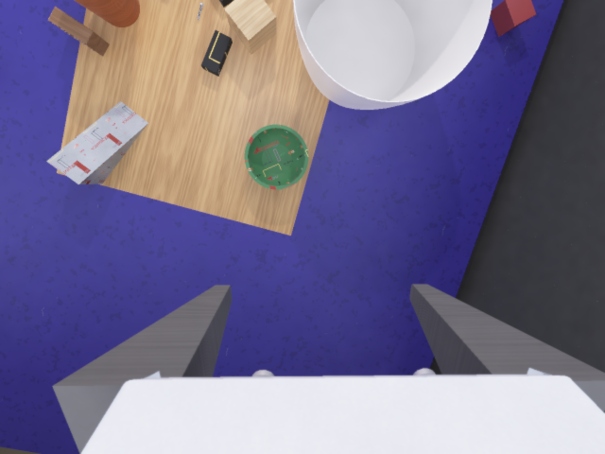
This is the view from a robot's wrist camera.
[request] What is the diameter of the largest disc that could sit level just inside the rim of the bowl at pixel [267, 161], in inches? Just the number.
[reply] 3
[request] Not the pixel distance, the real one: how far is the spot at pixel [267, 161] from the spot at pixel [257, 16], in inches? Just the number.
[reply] 7
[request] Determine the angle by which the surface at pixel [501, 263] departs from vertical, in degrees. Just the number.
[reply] 0
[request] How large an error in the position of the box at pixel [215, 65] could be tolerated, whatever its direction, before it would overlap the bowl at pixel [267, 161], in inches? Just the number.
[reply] 4
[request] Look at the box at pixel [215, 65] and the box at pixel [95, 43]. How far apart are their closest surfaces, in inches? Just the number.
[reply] 5
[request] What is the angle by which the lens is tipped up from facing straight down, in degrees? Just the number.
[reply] 10
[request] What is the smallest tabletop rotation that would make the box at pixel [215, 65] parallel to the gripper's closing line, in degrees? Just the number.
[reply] 65
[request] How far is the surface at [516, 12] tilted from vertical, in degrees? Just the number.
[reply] 89
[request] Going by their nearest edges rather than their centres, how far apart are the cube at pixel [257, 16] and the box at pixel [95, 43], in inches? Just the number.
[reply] 7
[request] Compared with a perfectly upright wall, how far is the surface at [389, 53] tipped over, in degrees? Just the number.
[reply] 90
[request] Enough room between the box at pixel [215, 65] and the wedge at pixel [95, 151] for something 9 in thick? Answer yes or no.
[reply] No
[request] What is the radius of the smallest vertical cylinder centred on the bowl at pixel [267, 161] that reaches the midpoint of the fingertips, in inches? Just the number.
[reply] 3
